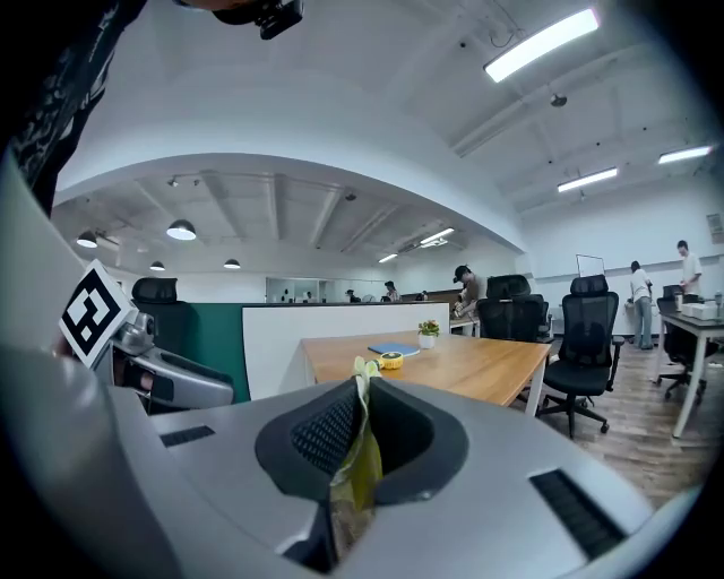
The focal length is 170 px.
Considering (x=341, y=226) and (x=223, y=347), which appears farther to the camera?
(x=341, y=226)

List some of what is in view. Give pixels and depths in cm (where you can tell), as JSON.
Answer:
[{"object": "small yellow fan", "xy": [390, 362], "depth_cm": 55.1}, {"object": "yellow-green cloth", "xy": [361, 452]}]

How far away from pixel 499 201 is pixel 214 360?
509.8 cm

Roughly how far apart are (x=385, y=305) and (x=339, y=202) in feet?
11.380

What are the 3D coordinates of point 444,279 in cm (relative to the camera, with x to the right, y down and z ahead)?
(265.1, -42.1, 545.1)

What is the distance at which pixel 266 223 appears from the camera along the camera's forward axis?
4234mm

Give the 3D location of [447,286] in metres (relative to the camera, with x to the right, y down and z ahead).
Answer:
(2.712, -0.188, 5.328)

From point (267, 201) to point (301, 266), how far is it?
2121 mm

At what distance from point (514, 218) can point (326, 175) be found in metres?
4.555

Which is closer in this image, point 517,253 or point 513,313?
point 513,313

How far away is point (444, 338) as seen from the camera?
103.2 cm

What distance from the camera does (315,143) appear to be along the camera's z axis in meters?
1.289

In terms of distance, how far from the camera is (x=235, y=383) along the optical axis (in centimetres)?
90.9

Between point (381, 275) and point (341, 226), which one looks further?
point (381, 275)

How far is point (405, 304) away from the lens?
144.8cm

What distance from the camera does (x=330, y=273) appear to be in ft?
17.051

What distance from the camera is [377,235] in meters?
5.141

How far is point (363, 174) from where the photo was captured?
1483 millimetres
